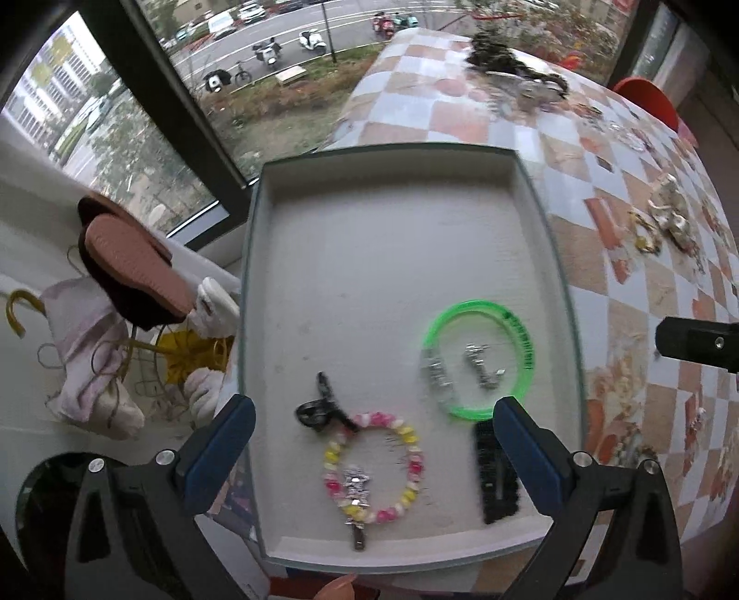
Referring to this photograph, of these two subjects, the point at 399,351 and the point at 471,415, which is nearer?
the point at 471,415

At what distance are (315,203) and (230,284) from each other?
644 mm

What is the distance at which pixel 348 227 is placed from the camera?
0.209 m

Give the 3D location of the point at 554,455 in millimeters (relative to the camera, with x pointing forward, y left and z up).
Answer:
(64, -53, -41)

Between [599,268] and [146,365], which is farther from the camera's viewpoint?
[146,365]

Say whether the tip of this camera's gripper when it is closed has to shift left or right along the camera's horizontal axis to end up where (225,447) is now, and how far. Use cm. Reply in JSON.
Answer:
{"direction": "left", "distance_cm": 4.8}

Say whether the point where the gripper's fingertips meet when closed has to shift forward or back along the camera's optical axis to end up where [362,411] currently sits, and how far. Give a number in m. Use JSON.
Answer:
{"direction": "forward", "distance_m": 0.044}

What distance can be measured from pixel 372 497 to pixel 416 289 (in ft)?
0.471

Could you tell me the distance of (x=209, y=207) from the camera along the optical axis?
2.339 ft

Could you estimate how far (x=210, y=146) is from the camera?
47.0cm

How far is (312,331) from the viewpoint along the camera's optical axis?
0.190 meters

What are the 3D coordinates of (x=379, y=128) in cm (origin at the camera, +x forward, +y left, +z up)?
(24.2, -0.7, 18.8)

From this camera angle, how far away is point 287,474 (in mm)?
166

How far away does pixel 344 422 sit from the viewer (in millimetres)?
160

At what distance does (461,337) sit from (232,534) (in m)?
0.239

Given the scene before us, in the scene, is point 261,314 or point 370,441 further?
point 261,314

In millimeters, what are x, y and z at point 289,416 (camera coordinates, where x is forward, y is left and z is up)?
(177, 56, -67)

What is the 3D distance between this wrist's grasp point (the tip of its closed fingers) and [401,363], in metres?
0.054

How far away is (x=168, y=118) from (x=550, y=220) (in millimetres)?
650

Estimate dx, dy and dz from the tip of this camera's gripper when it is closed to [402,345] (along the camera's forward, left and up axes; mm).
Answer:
(53, -20, 15)

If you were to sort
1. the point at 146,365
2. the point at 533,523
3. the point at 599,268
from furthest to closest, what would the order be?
the point at 146,365 > the point at 599,268 > the point at 533,523

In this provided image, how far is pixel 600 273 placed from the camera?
19.1cm

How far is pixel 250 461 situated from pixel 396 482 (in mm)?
92

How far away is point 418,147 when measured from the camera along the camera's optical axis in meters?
0.192

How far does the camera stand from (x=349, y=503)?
14.8 cm

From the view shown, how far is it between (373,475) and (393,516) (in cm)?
3.1

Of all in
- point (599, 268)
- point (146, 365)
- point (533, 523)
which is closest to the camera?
point (533, 523)
